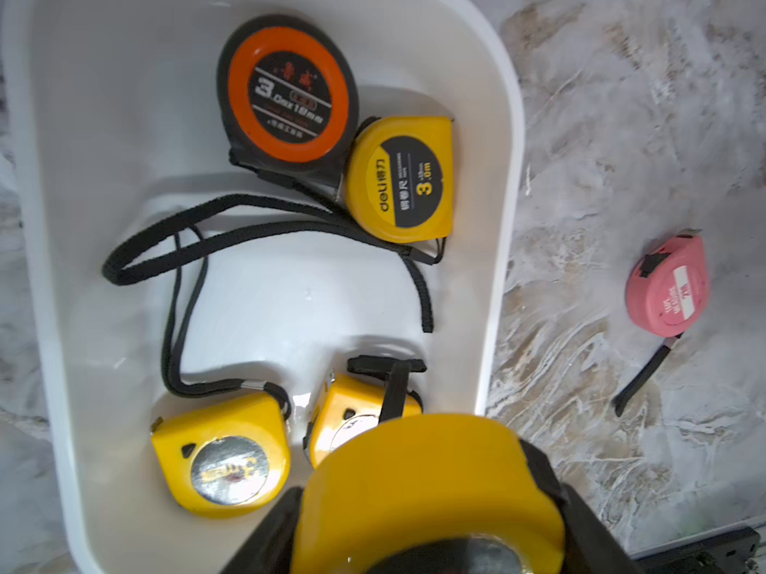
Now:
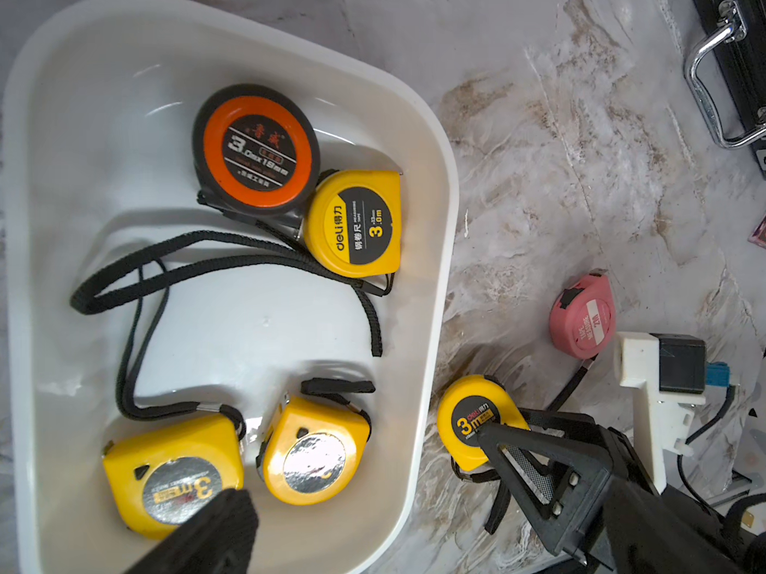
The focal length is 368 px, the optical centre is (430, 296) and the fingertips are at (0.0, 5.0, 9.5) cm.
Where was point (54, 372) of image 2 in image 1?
[96, 346]
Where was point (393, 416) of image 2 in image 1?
[448, 398]
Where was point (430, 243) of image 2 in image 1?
[488, 201]
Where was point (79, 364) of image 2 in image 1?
[122, 338]
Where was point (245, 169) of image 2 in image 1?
[275, 117]
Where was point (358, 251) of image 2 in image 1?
[404, 212]
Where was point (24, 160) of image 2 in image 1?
[30, 112]
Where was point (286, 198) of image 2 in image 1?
[322, 151]
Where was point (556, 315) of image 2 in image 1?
[635, 285]
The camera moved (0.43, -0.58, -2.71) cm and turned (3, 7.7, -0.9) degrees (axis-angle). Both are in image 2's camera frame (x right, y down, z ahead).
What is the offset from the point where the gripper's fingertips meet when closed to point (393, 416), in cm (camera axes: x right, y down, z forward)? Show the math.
Same point in image 1: (448, 398)
Lens distortion: small
Corrected for the turn = (448, 398) rotated by (-3, -7.7, 0.9) degrees = (397, 419)
Disparity in x = 397 - 393 = 4 px, too small to triangulate
Depth ≈ 22.9 cm
Right of the camera ≈ -2.3 cm
Down from the camera ≈ 7.0 cm
Offset = (right, down, depth) - fingertips = (-2.3, 7.0, 22.9) - (0.0, 5.0, 9.5) = (-2.3, 2.0, 13.4) cm
Would the fingertips close on that exact spot? no
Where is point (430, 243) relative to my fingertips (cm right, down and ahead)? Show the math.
Same point in image 1: (488, 201)
Lens distortion: small, but non-square pixels can throw off triangulation
Depth ≈ 19.7 cm
Right of the camera = (x - centre x) * depth / focal length = (430 - 430) * 19.7 / 368 = 0.0 cm
Down from the camera = (y - centre y) * depth / focal length = (243 - 296) * 19.7 / 368 = -2.8 cm
Offset = (right, down, depth) - fingertips = (0.0, -2.8, 19.7) - (0.0, 5.0, 9.5) = (0.0, -7.8, 10.2) cm
Would the fingertips close on that exact spot? no
